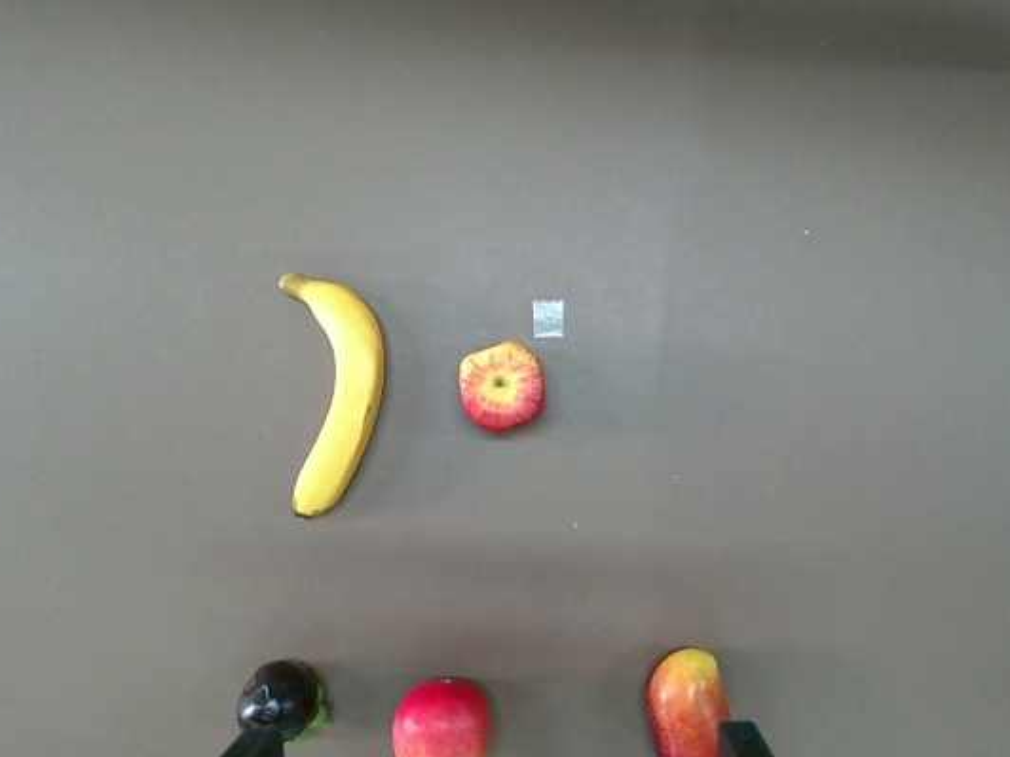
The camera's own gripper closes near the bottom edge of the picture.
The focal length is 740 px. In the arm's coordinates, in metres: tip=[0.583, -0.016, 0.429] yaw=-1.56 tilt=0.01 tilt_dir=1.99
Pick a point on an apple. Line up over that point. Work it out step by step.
Apple: at (502, 384)
Going straight down, the gripper lands at: (545, 490)
Error right in the image ~ -0.029 m
Error up in the image ~ 0.085 m
Image right, in the arm's axes = (cos(yaw), sin(yaw)) = (cos(-1.56), sin(-1.56)) = (0.011, -1.000)
Image up, in the arm's axes = (-sin(yaw), cos(yaw)) = (1.000, 0.011)
Move = error right * image right + error up * image up = -0.029 * (0.011, -1.000) + 0.085 * (1.000, 0.011) = (0.085, 0.030) m
New position = tip + move = (0.583, -0.016) + (0.085, 0.030) = (0.668, 0.014) m
Length of the move = sqrt(0.085**2 + 0.030**2) = 0.090 m
Lined up before the move (within 0.02 m)? 0.090 >= 0.02, so no
